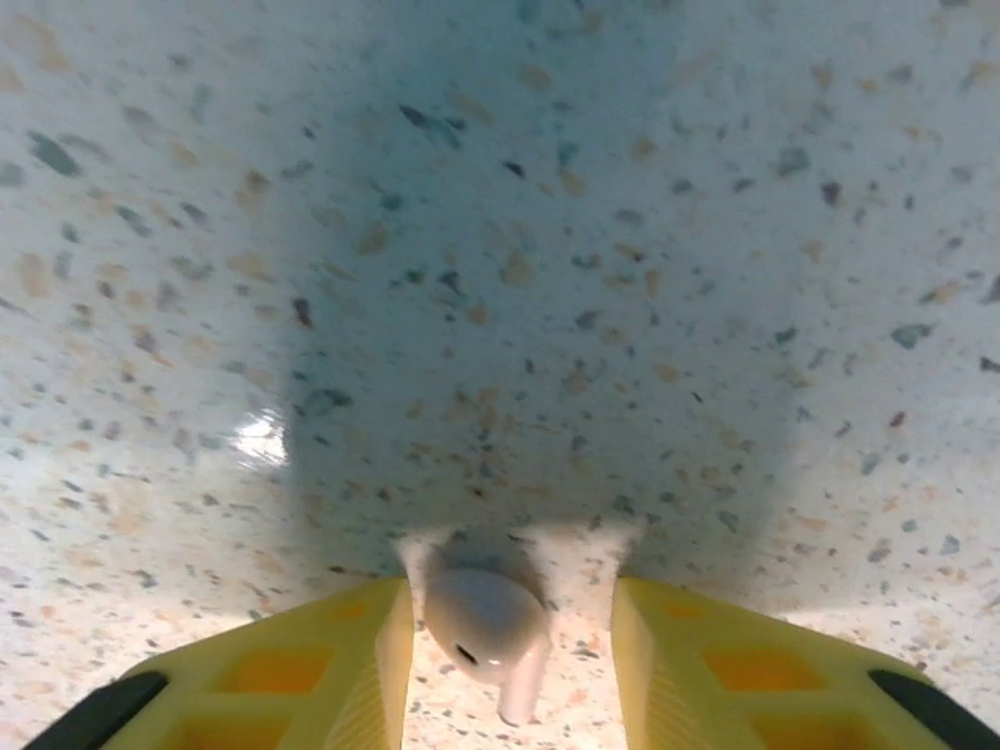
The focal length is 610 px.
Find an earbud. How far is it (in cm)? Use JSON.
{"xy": [488, 621], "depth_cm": 8.3}
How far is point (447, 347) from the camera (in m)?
0.073
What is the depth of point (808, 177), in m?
0.064
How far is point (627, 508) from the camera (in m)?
0.084
